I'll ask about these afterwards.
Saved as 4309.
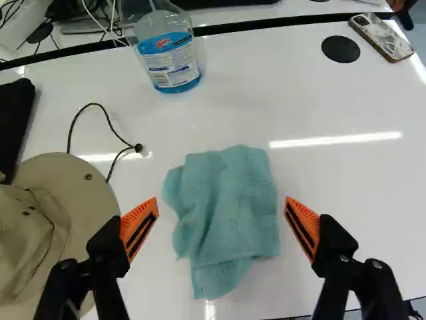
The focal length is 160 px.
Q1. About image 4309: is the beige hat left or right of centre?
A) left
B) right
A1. A

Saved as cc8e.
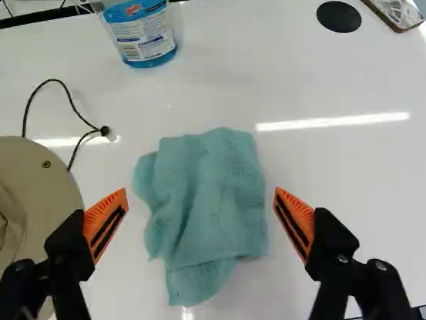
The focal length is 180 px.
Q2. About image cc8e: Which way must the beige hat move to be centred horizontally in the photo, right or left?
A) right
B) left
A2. A

